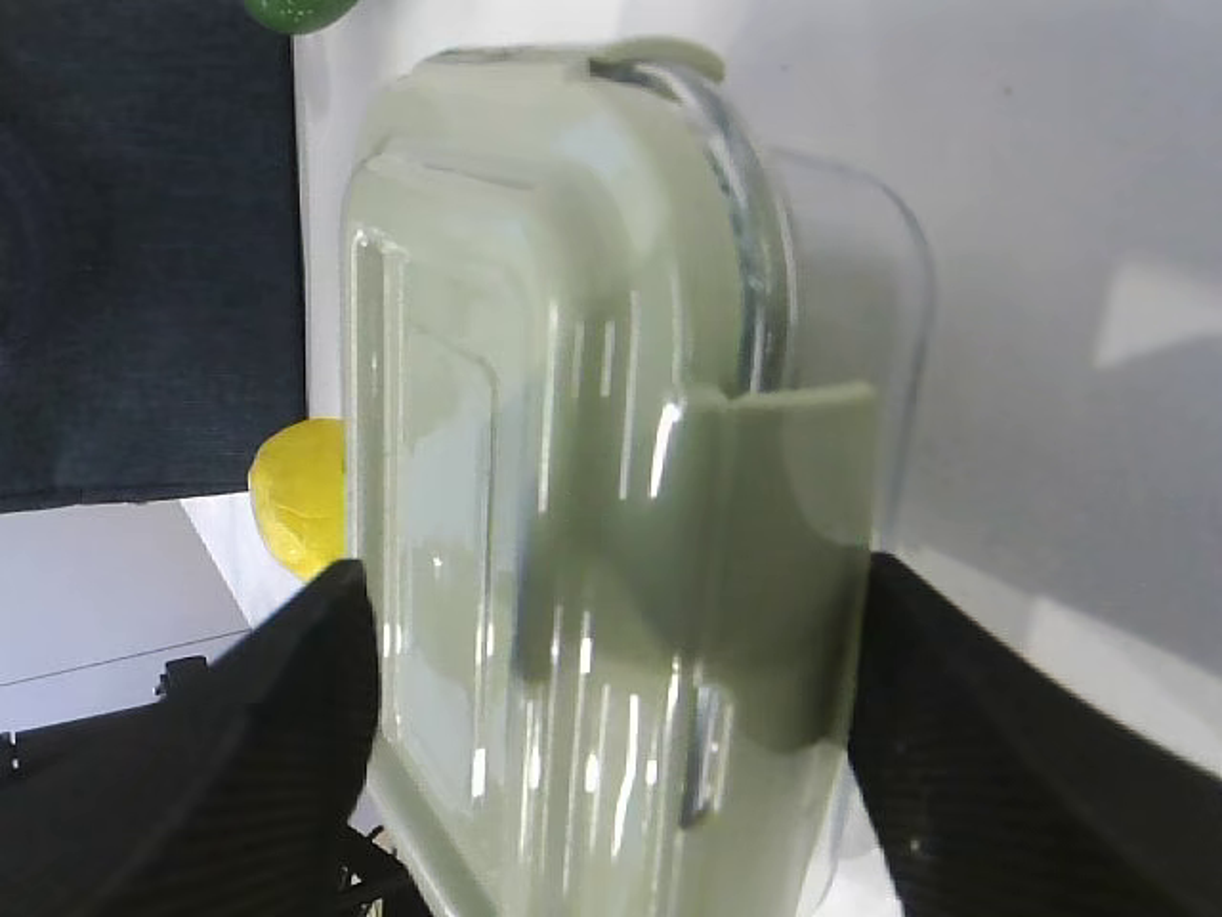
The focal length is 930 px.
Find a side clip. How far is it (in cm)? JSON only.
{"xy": [764, 554], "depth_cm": 9.6}
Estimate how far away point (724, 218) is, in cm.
9.2
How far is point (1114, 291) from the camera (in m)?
0.110
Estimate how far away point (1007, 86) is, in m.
0.119
